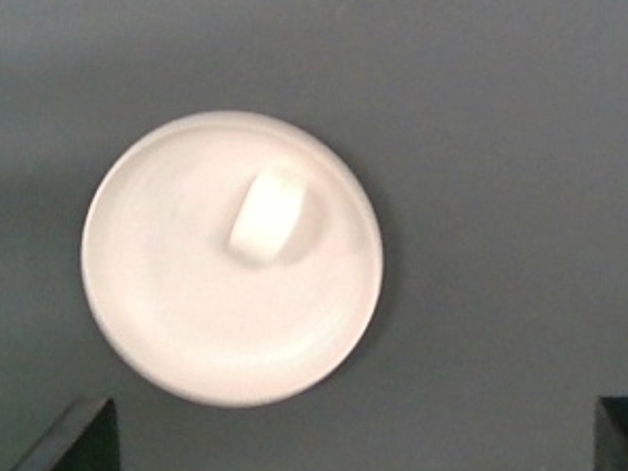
The camera is separated from the plate located at (169, 316) by 581 mm.
The bun located at (267, 213) appears at a camera distance of 514 mm.
Pixel (477, 7) appears at a camera distance of 508 mm.
